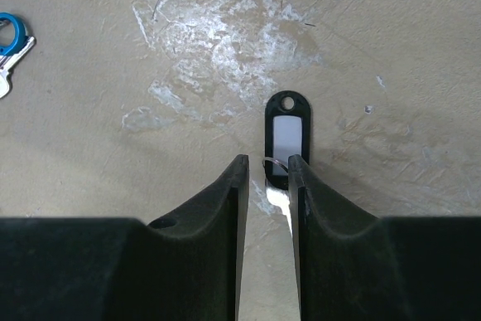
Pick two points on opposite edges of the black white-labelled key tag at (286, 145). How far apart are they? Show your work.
Real size: about 5.0 cm
Edges: (285, 189), (289, 90)
Size in the image = sqrt((289 - 285)^2 + (189 - 90)^2) = 99 px
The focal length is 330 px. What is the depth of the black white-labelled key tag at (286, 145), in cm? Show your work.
Depth = focal length * real size / size in the image = 330 * 5.0 / 99 = 16.7 cm
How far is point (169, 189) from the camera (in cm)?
18.4
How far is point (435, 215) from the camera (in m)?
0.151
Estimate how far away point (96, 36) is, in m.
0.176
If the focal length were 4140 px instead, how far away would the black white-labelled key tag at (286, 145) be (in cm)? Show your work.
Depth = focal length * real size / size in the image = 4140 * 5.0 / 99 = 209.1 cm
